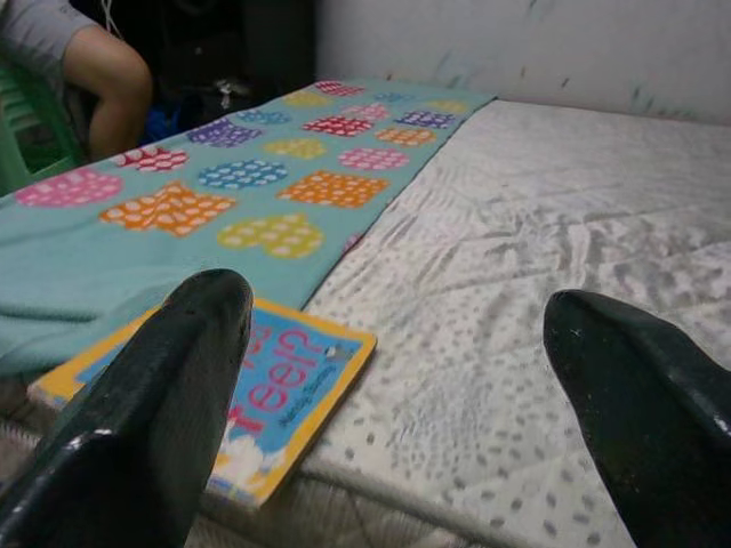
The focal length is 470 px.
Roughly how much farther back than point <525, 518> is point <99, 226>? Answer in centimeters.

Approx. 28 centimetres

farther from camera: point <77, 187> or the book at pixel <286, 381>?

Point <77, 187>

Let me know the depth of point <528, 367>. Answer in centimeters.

Approx. 36 centimetres

